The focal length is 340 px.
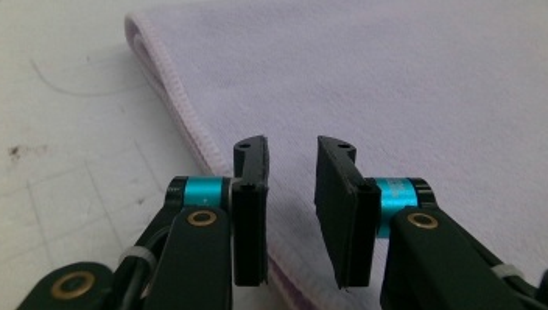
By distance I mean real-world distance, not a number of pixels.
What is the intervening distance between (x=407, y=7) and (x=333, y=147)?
19.3 centimetres

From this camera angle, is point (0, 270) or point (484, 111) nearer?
point (0, 270)

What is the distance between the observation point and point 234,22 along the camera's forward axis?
188 millimetres

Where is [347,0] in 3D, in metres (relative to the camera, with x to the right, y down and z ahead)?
(0.049, -0.104, 0.227)

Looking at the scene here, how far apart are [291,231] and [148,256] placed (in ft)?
0.170

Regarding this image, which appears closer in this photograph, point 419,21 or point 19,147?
point 19,147

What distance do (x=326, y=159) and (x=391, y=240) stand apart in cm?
2.8

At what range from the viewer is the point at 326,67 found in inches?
7.16

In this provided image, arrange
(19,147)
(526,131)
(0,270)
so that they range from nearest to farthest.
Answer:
1. (0,270)
2. (19,147)
3. (526,131)

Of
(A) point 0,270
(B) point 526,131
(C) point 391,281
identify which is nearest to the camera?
(C) point 391,281

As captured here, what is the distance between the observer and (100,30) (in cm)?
17.4

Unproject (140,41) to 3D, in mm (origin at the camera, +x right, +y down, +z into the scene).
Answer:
(-63, -54, 156)

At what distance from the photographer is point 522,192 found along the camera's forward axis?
0.513ft

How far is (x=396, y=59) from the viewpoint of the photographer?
0.649 feet

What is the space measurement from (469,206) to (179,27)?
0.160 metres

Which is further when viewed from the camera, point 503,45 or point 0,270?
point 503,45

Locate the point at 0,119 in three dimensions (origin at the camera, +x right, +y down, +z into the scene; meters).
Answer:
(-0.109, -0.014, 0.129)

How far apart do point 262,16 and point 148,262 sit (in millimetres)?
169

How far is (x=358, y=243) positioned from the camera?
0.077 meters

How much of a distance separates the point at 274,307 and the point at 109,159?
0.271 feet

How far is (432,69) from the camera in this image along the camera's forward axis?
0.655 feet

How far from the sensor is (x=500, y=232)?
14.0 centimetres

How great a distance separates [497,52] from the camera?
0.740ft
